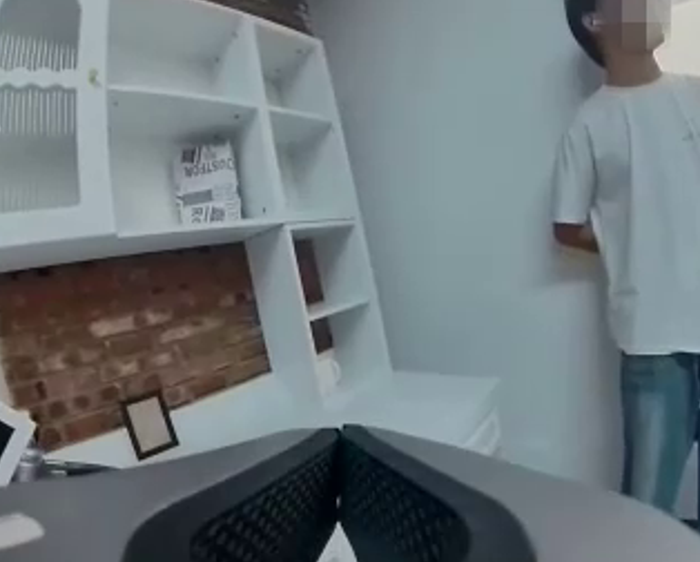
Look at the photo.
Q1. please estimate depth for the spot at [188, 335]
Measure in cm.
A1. The spot at [188, 335] sits about 92.2 centimetres away.

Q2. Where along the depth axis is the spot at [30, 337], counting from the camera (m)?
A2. I'd say 0.618 metres.

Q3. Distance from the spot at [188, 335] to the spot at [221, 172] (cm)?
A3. Straight line: 48.1 centimetres.

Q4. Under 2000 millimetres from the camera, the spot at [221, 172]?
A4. yes

